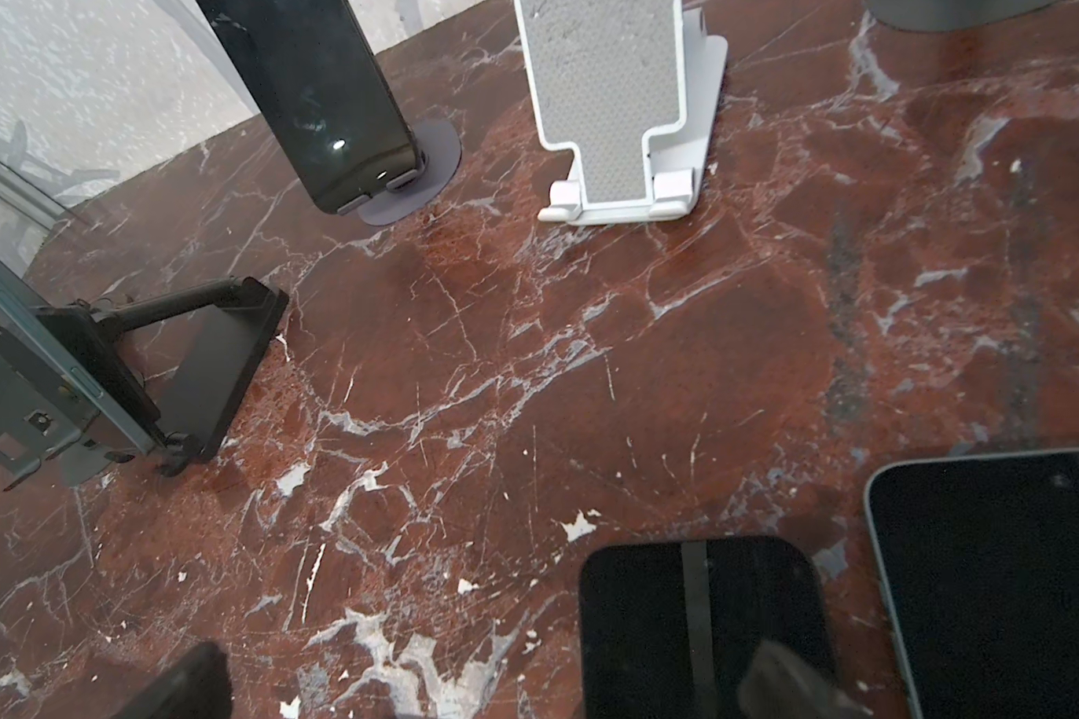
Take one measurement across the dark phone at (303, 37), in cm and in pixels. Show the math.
Actual span: about 7.0 cm
Edge pixels: (237, 70), (352, 13)
Span in the image = sqrt((352 - 237)^2 + (70 - 13)^2) = 128 px
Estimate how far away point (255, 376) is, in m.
0.335
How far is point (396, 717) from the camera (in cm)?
19.8
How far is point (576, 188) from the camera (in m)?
0.252
